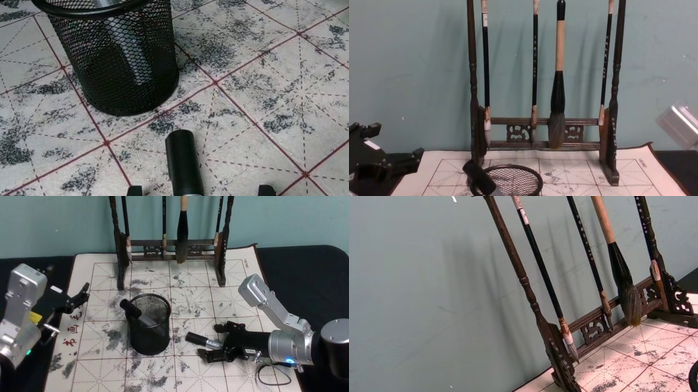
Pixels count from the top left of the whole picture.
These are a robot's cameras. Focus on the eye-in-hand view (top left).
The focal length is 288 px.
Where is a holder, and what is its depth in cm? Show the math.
Position in the image: (119, 39)
Endpoints: (55, 31), (172, 26)
Apparent size = √((172 − 55)² + (31 − 26)²) = 117 px
Physical size ≈ 7.5 cm
Depth = focal length × physical size / apparent size = 288 × 7.5 / 117 = 18.5 cm
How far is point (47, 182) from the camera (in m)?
0.193
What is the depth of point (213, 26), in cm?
28.8
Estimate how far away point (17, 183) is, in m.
0.193
